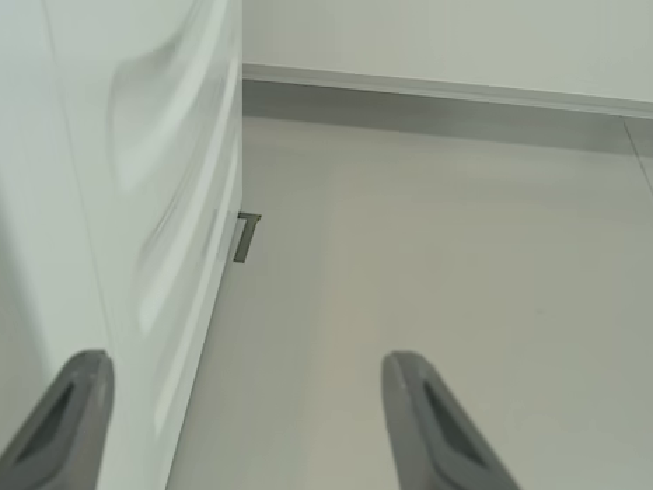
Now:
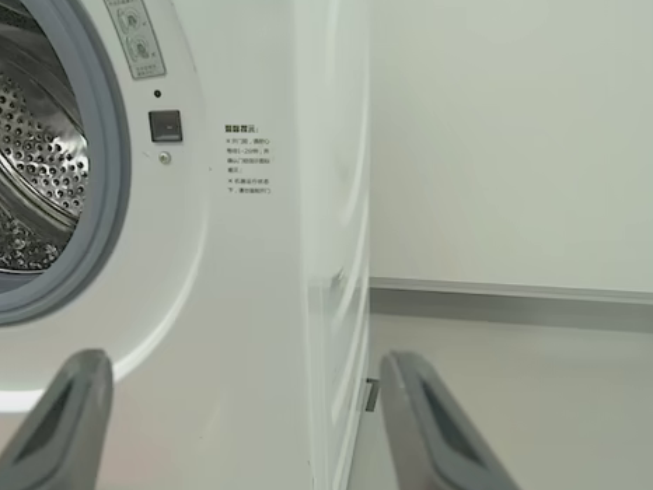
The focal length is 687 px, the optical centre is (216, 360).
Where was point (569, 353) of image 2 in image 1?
[503, 178]
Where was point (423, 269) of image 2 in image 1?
[323, 52]
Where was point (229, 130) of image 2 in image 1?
out of view
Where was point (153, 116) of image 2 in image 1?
out of view
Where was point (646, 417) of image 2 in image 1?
[596, 274]
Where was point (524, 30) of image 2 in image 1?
out of view
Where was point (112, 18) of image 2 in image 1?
out of view
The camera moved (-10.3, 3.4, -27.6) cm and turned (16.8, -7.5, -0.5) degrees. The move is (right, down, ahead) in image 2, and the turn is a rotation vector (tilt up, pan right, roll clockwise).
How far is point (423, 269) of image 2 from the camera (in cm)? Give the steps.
Match in image 1: (323, 52)
Lens distortion: small
Corrected for the turn = (323, 52) rotated by (-16.8, 7.5, 0.5) degrees = (407, 268)
Parallax in x = 407 - 423 = -16 px
Pixels from centre = 407 - 216 = 191 px
Depth = (focal length * move right - pixels from centre * move ahead) / parallax = (687 * (-10.3) - 191 * (-27.6)) / (-16) = (-7076.1 - (-5271.6)) / (-16) = -1804.5 / (-16) = 112.8 cm
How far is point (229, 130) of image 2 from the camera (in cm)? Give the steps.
Match in image 1: out of view, so can't triangulate
Depth: about 44.4 cm
